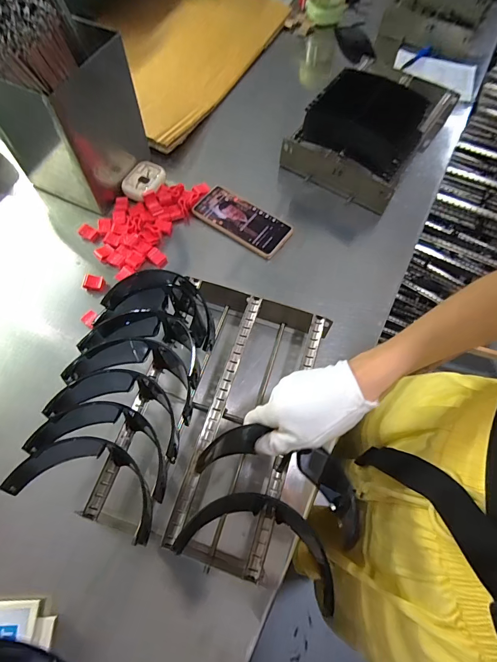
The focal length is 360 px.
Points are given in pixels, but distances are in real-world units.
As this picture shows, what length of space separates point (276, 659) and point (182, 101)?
1.456 m

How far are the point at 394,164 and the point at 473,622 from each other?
1.902ft

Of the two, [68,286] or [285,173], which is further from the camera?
[285,173]

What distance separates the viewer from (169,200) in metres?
0.605

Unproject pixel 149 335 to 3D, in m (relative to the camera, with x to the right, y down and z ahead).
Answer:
(-0.122, 0.005, 0.441)

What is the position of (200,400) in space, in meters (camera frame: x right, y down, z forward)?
(-0.067, 0.098, 0.503)

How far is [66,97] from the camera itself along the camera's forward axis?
58.6 centimetres

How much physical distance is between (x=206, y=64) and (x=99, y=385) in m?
1.008

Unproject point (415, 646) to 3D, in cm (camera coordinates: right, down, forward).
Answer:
(14.2, 26.8, 30.3)

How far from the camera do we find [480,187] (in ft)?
2.674

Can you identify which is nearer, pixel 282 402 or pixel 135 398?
pixel 282 402

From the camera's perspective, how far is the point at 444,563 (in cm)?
28.6

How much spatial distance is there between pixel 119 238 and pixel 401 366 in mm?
465

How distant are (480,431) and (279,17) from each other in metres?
1.105

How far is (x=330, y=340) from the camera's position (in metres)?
0.520

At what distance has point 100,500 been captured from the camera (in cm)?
37.5

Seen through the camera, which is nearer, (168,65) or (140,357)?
(140,357)

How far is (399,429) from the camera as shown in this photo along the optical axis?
405 millimetres

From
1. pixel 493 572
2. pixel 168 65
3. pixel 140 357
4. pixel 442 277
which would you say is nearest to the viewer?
pixel 493 572

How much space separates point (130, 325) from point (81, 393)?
0.094 m

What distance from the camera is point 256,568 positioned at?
13.83 inches

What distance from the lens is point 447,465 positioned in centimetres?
31.8

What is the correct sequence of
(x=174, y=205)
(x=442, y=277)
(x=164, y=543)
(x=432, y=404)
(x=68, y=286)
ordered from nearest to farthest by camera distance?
(x=164, y=543) < (x=432, y=404) < (x=68, y=286) < (x=174, y=205) < (x=442, y=277)
